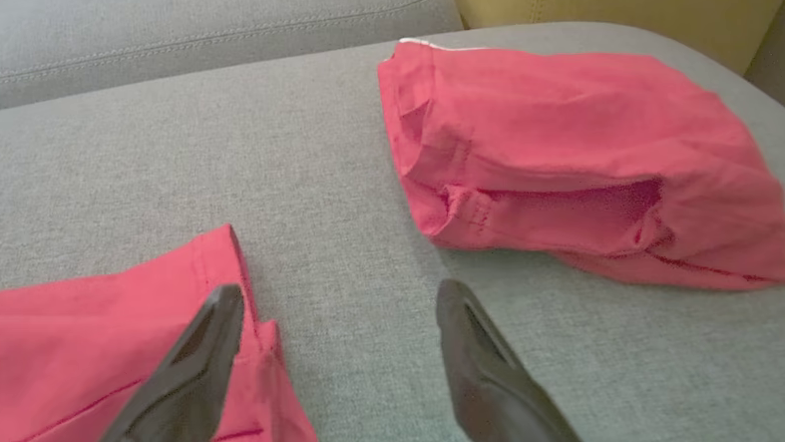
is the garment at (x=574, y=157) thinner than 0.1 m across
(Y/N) N
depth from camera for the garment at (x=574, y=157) I'd estimate 0.172 m.
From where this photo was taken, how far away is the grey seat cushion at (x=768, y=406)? Looks like 0.155 m.
